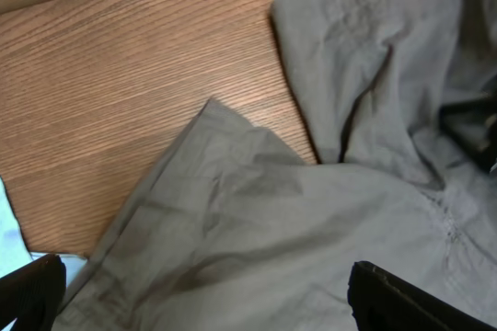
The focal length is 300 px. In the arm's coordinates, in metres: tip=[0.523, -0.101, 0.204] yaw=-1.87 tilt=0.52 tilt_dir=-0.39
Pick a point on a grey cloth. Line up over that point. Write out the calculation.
Grey cloth: at (246, 226)
Spot straight below the gripper: (196, 212)
Gap right in the image: about 0.050 m
Gap up in the image: about -0.014 m
Image right, in the arm's axes = (cos(yaw), sin(yaw)) = (cos(-1.87), sin(-1.87)) = (-0.295, -0.956)
Image up, in the arm's axes = (-sin(yaw), cos(yaw)) = (0.956, -0.295)
Move = gap right * image right + gap up * image up = 0.050 * (-0.295, -0.956) + (-0.014) * (0.956, -0.295) = (-0.028, -0.044) m
Goal = tip + move = (0.523, -0.101) + (-0.028, -0.044) = (0.495, -0.145) m
Distance to move = sqrt((-0.028)^2 + (-0.044)^2) = 0.052 m
Already lined up (within 0.02 m)? 0.052 >= 0.02, so no
